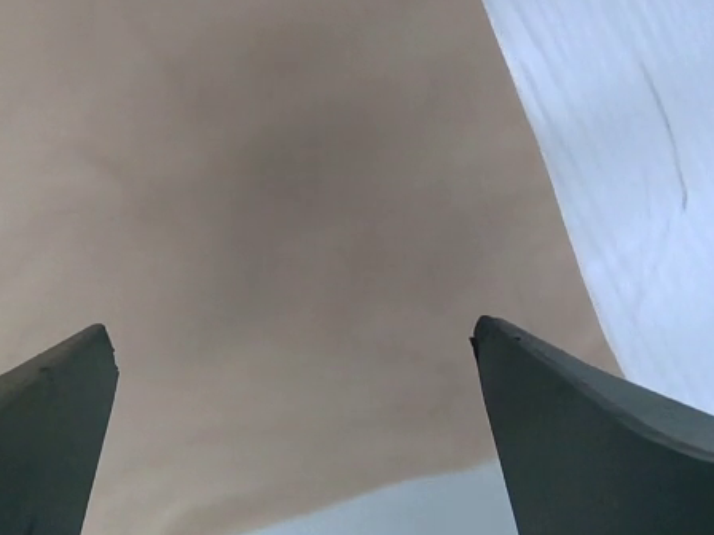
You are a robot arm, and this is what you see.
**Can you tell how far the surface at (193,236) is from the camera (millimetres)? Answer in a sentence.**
In this image, the depth of the surface at (193,236) is roughly 218mm.

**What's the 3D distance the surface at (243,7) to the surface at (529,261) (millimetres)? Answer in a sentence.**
The 3D distance between the surface at (243,7) and the surface at (529,261) comes to 125mm.

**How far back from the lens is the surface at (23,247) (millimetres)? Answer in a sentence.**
The camera sees the surface at (23,247) at a depth of 224mm.

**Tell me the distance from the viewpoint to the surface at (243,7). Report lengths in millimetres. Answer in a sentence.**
The surface at (243,7) lies at roughly 195mm from the camera.

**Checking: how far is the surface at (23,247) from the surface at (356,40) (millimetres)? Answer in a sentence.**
Going straight from the surface at (23,247) to the surface at (356,40) covers 144mm.

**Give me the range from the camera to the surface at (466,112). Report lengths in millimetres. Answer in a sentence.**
From the lens, the surface at (466,112) is about 200mm away.

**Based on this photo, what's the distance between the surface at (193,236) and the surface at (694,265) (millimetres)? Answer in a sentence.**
Between the surface at (193,236) and the surface at (694,265), the distance is 167mm.

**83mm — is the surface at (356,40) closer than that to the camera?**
nope

